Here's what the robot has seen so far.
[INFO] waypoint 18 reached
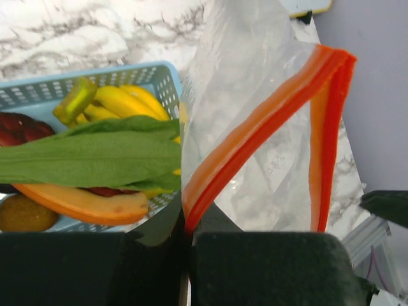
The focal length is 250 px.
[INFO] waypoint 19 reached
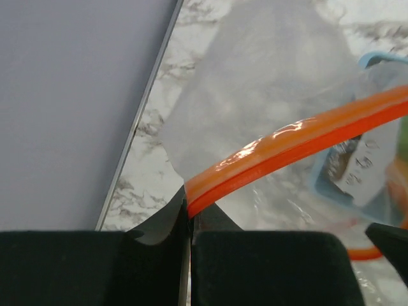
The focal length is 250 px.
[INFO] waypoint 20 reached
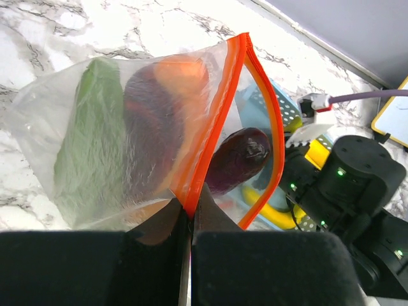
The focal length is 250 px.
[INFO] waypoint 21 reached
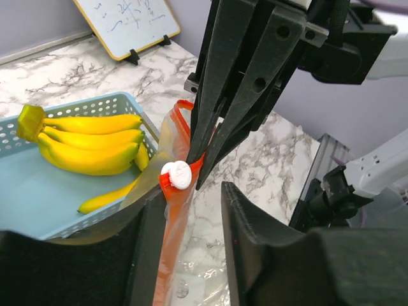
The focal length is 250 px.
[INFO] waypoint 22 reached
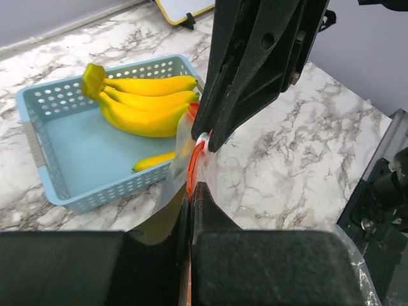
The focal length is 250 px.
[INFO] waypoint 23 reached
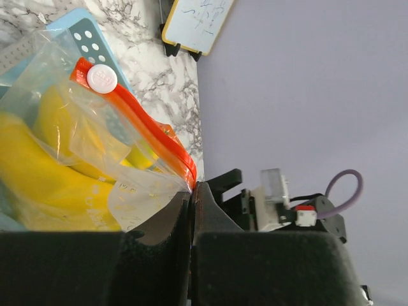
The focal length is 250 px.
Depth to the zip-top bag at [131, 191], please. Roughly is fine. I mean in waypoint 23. 177 mm
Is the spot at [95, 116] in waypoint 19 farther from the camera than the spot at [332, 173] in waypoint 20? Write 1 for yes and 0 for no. 1
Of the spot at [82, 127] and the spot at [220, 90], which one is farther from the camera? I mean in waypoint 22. the spot at [82, 127]
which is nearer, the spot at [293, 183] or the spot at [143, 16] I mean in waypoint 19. the spot at [293, 183]
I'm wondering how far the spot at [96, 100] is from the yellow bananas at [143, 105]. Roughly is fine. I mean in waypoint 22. 76 mm
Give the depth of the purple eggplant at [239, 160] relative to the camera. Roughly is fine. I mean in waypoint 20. 219 mm
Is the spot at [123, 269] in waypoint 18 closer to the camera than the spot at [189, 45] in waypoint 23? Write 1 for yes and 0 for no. 1
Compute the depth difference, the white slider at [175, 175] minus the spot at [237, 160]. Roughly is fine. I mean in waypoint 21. -476 mm
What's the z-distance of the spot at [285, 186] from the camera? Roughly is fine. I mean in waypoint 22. 495 mm
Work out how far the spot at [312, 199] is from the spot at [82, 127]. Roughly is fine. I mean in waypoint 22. 462 mm
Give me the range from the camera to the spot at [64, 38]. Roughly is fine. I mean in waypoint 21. 651 mm
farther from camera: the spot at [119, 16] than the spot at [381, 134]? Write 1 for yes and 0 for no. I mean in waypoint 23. 0
